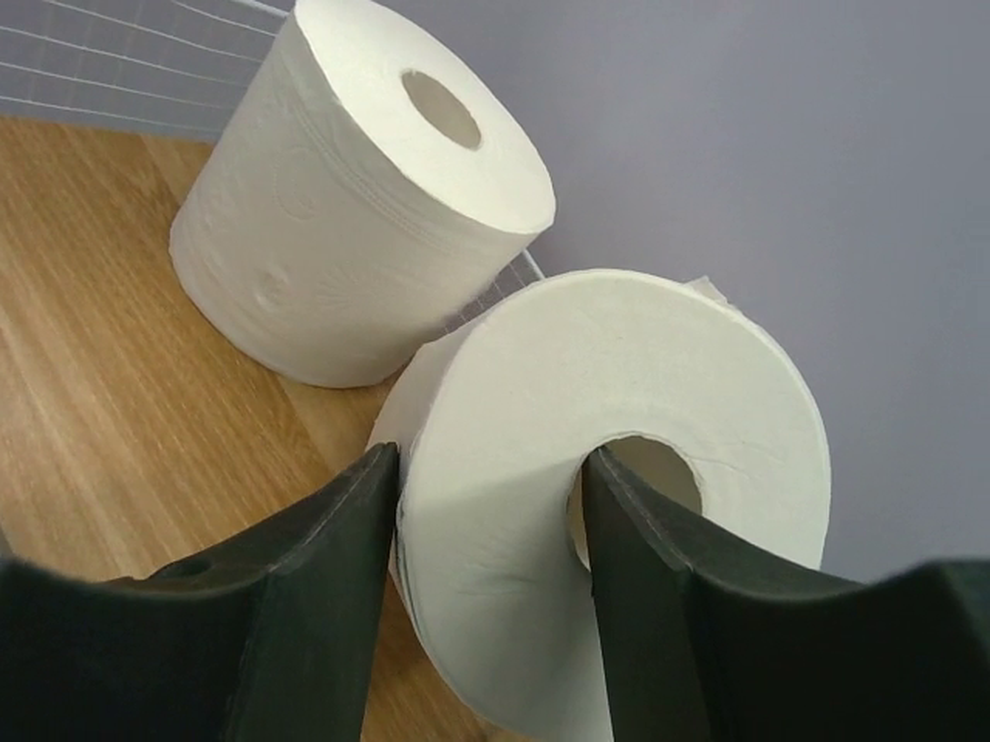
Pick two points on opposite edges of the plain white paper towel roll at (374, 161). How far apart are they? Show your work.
Real size ≈ 13.9 cm
Edge pixels: (213, 323), (468, 68)
Size in pixels = sqrt((468 - 213)^2 + (323 - 68)^2) = 361 px
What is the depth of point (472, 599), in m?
0.131
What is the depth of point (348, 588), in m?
0.097
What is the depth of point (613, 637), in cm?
10.8
